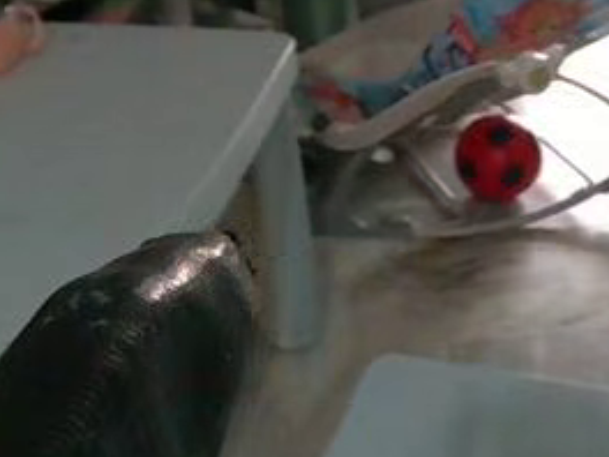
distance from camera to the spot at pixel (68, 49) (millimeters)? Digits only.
1174
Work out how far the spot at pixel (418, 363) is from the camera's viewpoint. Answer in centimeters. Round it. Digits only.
90
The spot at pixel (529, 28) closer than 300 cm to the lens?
Yes
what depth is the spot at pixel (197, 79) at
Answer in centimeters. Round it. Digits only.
108
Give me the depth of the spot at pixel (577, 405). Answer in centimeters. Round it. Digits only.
83
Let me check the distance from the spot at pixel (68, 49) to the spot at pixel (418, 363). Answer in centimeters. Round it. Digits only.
58
